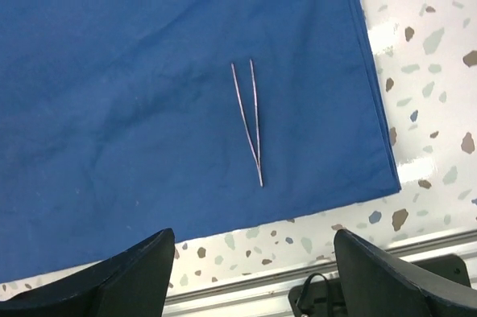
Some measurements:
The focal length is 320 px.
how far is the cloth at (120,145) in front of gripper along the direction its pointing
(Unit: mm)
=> 221 millimeters
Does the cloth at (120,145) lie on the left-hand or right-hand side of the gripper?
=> Left
